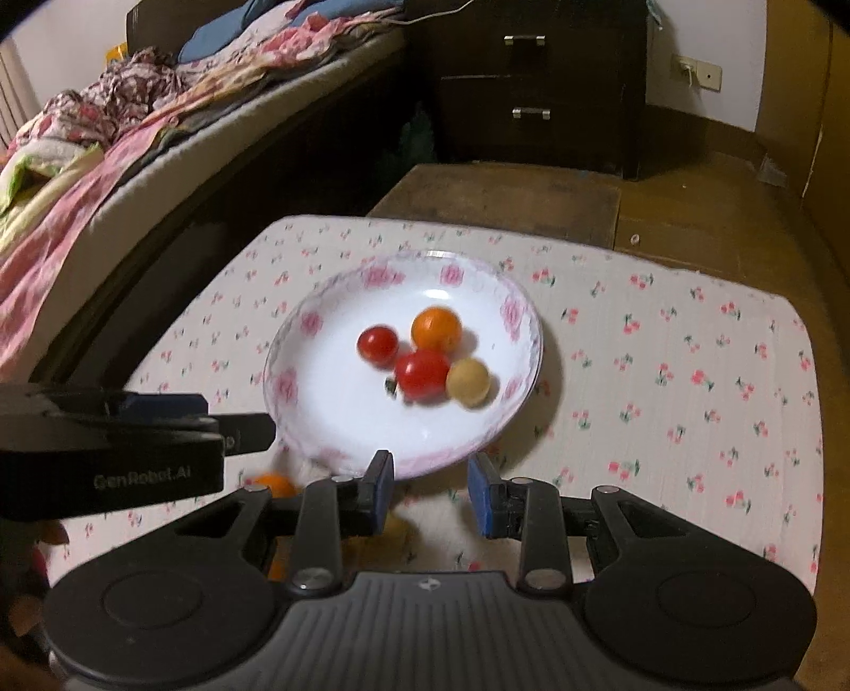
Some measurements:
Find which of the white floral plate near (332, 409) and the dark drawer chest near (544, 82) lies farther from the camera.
the dark drawer chest
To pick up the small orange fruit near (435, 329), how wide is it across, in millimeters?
33 millimeters
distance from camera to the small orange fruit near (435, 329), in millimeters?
254 millimeters
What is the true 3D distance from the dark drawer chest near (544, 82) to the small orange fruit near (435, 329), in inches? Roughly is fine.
33 inches
